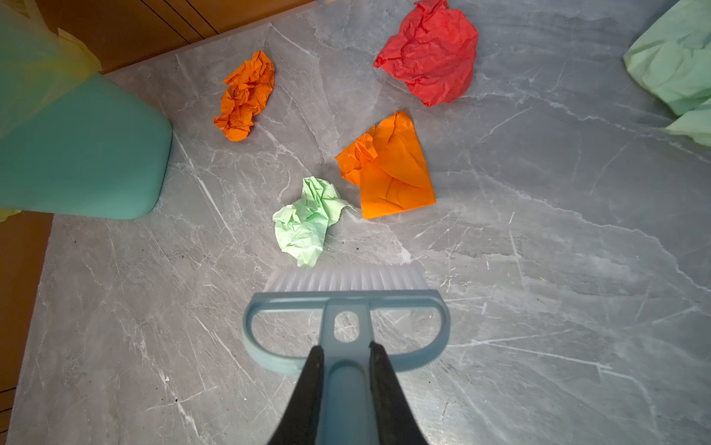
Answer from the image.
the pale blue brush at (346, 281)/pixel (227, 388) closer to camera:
the pale blue brush at (346, 281)
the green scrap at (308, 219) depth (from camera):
29.0 cm
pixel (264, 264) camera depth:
32.4 cm
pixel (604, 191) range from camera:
21.6 cm
